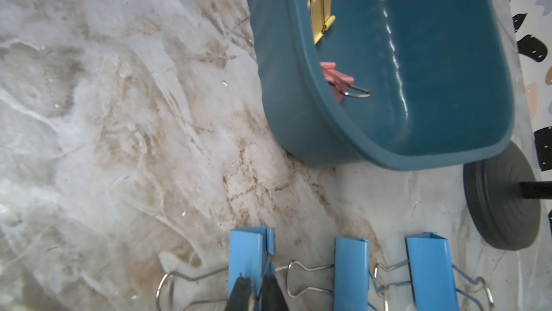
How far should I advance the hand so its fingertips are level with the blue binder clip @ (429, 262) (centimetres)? In the pointing direction, the distance still to close between the jaws and the blue binder clip @ (429, 262) is 5.3 centimetres.
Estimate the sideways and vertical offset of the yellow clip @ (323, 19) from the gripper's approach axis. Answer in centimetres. Aligning the claw with the yellow clip @ (323, 19) in gripper coordinates takes 4.7 centimetres to the right and 10.3 centimetres up.
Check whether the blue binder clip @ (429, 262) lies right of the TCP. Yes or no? yes
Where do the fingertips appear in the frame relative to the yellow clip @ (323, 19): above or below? The fingertips appear below the yellow clip @ (323, 19) in the frame.
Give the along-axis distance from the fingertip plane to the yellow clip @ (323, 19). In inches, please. In the gripper's forward direction, the gap from the tips to the yellow clip @ (323, 19) measures 4.9 inches.
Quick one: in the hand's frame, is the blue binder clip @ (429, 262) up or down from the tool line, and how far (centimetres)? The up/down offset of the blue binder clip @ (429, 262) from the tool axis, in the tool frame, is 4.6 centimetres down.
